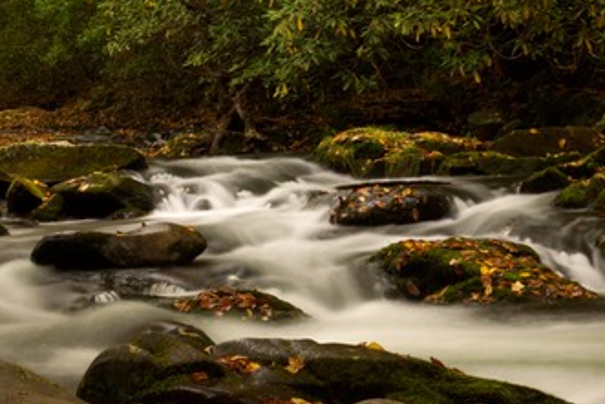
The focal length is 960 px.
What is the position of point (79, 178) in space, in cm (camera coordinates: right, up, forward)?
(-301, 32, 1290)

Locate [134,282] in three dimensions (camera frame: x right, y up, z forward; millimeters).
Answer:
(-1567, -747, 8952)

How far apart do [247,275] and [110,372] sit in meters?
4.13

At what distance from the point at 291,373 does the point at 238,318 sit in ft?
7.27

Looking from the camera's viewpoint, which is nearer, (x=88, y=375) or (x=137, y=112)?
(x=88, y=375)

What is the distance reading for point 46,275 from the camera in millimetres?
9283

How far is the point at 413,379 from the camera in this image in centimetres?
579

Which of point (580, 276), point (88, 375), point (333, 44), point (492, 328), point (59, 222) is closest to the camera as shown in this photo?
point (88, 375)

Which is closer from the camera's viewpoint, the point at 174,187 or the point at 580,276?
the point at 580,276

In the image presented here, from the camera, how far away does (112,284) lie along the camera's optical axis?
29.2 feet

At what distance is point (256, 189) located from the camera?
14.3m

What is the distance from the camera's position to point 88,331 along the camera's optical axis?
7789 mm

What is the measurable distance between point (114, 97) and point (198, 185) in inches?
422

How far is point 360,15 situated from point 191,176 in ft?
11.9

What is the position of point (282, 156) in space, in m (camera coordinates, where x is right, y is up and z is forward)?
(-0.35, 0.80, 16.55)

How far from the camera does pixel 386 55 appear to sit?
14818 millimetres

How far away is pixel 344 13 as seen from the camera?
13352mm

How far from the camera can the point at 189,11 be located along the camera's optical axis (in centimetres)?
1608

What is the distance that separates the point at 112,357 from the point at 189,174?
30.2 ft

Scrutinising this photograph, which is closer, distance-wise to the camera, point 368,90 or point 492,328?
point 492,328

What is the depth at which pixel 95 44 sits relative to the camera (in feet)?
73.3

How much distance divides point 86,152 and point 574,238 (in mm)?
7876

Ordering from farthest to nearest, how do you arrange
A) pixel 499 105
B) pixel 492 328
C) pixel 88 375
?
1. pixel 499 105
2. pixel 492 328
3. pixel 88 375
